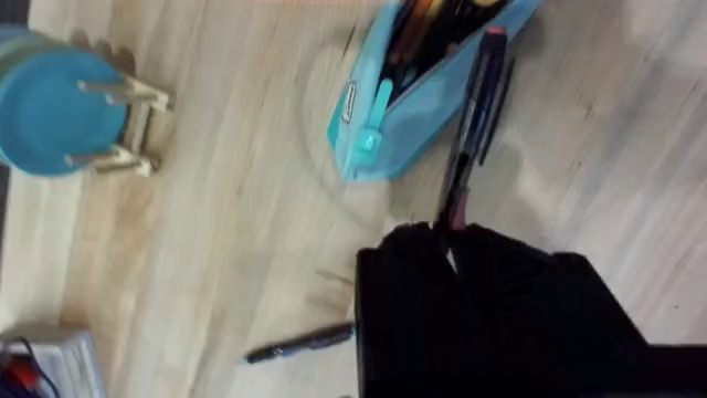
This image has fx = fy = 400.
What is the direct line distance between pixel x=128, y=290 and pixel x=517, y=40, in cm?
roughly 47.4 cm
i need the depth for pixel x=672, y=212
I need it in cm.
roughly 34.0 cm
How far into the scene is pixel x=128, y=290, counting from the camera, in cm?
roughly 46.1 cm
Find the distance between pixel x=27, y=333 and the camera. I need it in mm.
roughly 481 mm
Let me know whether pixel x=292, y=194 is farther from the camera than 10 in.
yes
